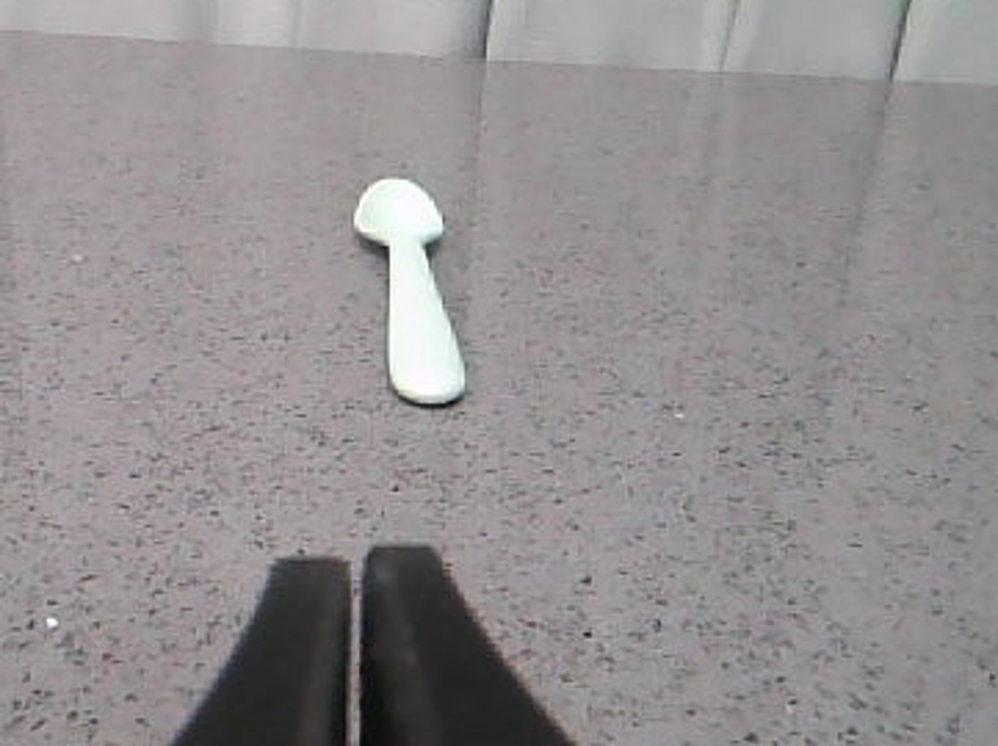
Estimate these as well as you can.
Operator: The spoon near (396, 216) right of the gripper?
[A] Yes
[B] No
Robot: A
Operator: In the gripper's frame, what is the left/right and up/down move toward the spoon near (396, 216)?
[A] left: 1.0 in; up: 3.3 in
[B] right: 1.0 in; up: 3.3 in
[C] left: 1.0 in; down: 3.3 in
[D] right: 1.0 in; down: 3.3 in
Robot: D
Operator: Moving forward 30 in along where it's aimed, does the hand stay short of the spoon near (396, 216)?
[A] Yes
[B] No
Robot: B
